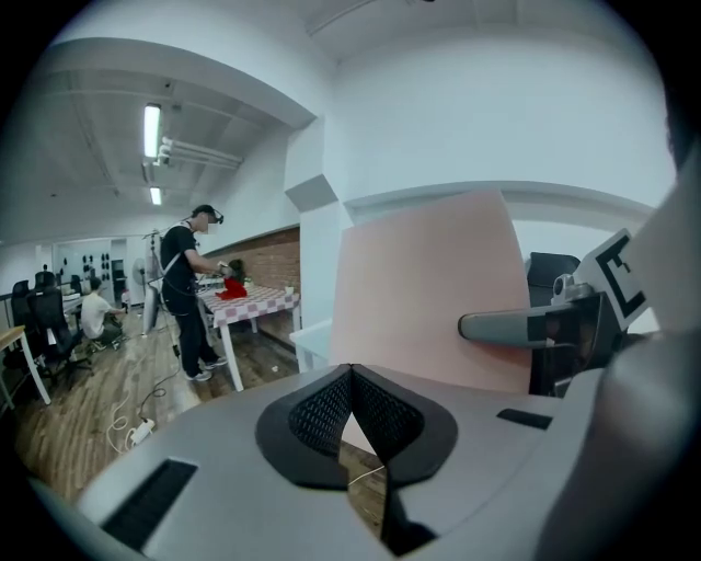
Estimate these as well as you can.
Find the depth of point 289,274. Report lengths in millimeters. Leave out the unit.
1729
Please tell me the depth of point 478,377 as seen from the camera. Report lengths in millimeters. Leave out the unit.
126
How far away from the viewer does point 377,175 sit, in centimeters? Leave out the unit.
89.0
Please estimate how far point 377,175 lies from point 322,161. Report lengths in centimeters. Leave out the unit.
35.4
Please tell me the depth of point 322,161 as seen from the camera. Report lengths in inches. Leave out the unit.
35.2
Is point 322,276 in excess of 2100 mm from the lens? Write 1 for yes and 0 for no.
0
